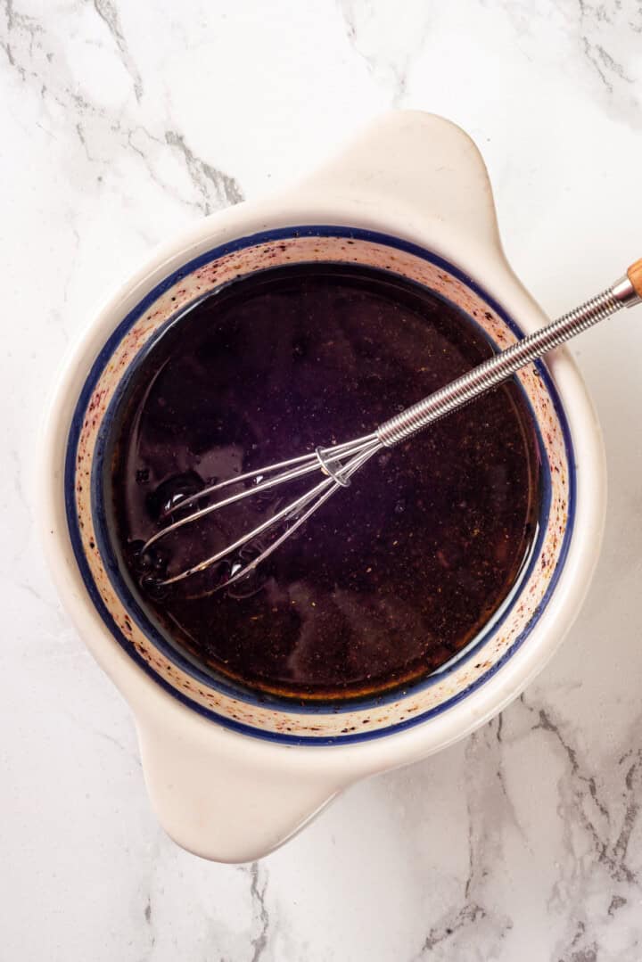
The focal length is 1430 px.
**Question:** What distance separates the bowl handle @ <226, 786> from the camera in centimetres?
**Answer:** roughly 31.2 centimeters

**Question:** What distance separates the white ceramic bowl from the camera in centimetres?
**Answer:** roughly 32.2 centimeters

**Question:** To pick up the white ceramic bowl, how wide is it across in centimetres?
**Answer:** roughly 12.3 centimeters

